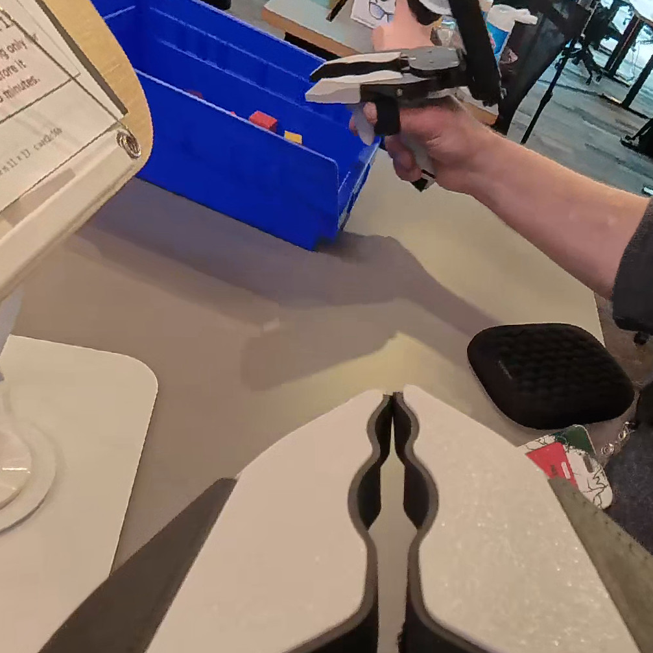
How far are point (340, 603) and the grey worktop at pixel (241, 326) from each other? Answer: around 40.8 cm
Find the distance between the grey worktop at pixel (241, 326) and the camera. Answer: around 46.6 cm
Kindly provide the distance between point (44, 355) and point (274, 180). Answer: around 25.4 cm
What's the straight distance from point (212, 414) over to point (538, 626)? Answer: around 35.0 cm
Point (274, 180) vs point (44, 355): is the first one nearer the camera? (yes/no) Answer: no
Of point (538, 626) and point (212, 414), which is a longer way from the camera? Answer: point (212, 414)
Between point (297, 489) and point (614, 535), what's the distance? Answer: around 5.3 cm
